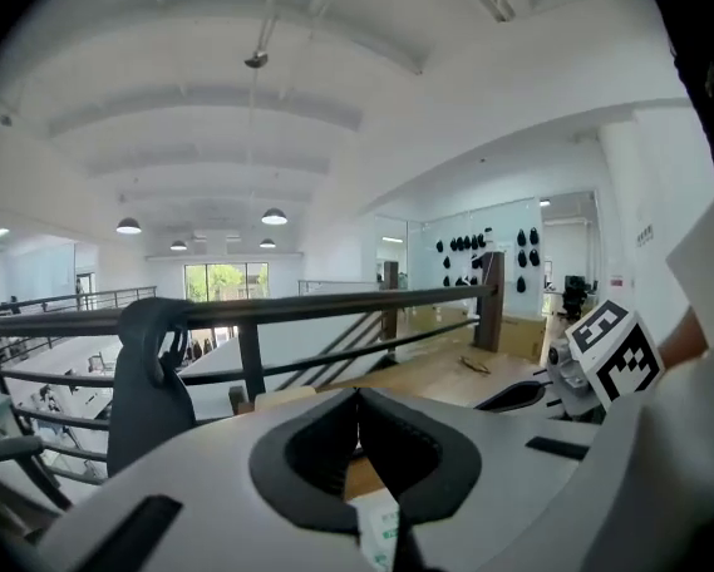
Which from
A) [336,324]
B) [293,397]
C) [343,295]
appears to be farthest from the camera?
[336,324]

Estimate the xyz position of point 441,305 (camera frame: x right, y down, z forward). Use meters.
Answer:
(1.623, 0.367, 3.469)

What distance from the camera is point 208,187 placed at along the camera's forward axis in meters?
3.596

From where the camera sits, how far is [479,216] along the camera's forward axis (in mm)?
3042

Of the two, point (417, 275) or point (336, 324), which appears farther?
point (417, 275)

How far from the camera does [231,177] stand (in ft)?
11.628

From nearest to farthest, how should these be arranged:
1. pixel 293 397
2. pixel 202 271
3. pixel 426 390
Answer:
pixel 293 397 → pixel 426 390 → pixel 202 271

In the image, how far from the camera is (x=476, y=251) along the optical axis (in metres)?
3.144

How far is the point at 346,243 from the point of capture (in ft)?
12.347

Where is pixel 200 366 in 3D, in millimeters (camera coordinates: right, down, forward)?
(-1584, 802, 1482)

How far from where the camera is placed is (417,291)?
831 mm

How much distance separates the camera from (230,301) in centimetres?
48.3

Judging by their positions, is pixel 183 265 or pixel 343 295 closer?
pixel 343 295

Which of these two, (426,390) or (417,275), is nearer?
(426,390)

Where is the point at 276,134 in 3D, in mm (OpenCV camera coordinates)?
(-1400, -2692, 2712)

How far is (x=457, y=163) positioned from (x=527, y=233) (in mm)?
1924

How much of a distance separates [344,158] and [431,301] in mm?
3535

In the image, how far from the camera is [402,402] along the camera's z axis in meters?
0.082

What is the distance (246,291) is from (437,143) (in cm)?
558.9

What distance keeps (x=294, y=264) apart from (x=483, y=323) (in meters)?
5.322

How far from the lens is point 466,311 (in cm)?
296.5

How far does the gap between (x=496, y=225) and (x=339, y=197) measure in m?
2.911

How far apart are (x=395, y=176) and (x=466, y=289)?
5.772 feet
